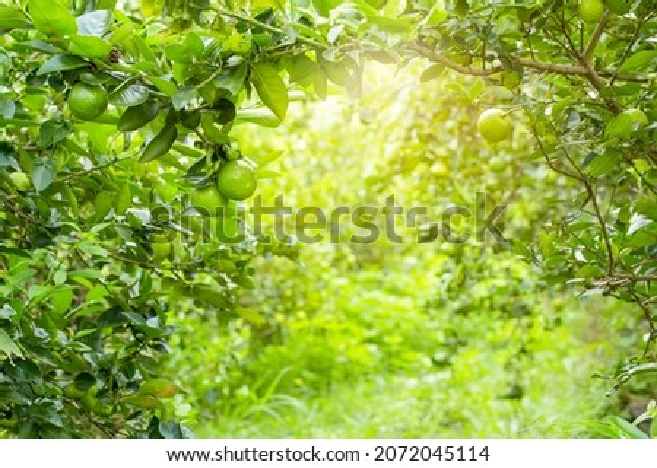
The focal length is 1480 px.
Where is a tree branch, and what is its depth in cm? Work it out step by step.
Location: (520, 63)
Edge pixels: (409, 48), (648, 78)
Size in the image = √((648 − 409)² + (78 − 48)²) = 241 px
Actual size ≈ 31.3 cm
Distance from the camera = focal length × actual size ÷ size in the image = 1480 × 31.3 ÷ 241 = 192.2 cm
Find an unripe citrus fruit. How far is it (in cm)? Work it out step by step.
Location: (86, 101)
Edge pixels: (69, 96), (105, 105)
Size in the image = √((105 − 69)² + (105 − 96)²) = 37 px
Actual size ≈ 4.6 cm
Distance from the camera = focal length × actual size ÷ size in the image = 1480 × 4.6 ÷ 37 = 184.0 cm
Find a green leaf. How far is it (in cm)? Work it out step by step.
Location: (270, 88)
Edge pixels: (257, 63), (283, 117)
Size in the image = √((283 − 257)² + (117 − 63)²) = 60 px
Actual size ≈ 7.4 cm
Distance from the camera = focal length × actual size ÷ size in the image = 1480 × 7.4 ÷ 60 = 182.5 cm
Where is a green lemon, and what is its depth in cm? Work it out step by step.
Location: (237, 180)
Edge pixels: (219, 169), (253, 191)
Size in the image = √((253 − 219)² + (191 − 169)²) = 40 px
Actual size ≈ 5.1 cm
Distance from the camera = focal length × actual size ÷ size in the image = 1480 × 5.1 ÷ 40 = 188.7 cm
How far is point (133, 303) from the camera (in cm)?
232.4
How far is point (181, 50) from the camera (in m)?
1.776
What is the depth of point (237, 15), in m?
1.764
